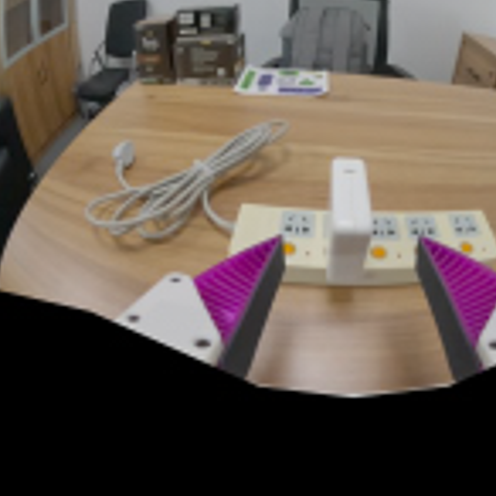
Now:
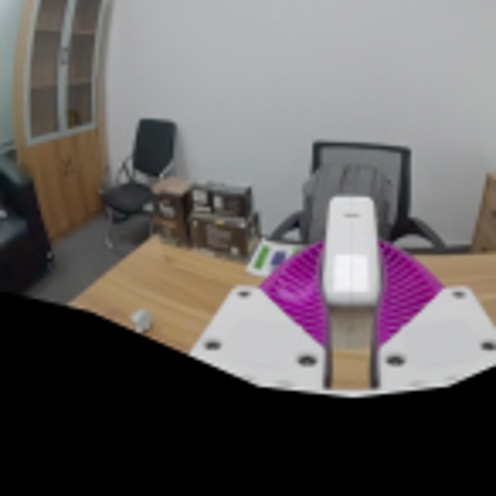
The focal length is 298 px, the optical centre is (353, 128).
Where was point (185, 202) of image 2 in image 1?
[169, 29]
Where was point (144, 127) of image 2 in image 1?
[115, 10]
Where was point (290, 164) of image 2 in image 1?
[264, 22]
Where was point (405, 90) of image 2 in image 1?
out of view
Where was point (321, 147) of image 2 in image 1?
out of view
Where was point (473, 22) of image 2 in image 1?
out of view
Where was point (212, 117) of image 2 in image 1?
out of view
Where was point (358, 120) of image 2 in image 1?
out of view
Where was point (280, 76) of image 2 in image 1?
out of view
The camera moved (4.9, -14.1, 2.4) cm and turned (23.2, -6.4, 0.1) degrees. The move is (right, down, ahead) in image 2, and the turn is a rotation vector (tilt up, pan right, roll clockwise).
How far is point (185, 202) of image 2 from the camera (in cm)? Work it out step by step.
Same point in image 1: (169, 29)
Lens distortion: too large to triangulate
Depth by eye ≈ 56.6 cm
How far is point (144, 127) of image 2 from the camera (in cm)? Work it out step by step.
Same point in image 1: (115, 10)
Lens distortion: too large to triangulate
Depth by eye ≈ 165.0 cm
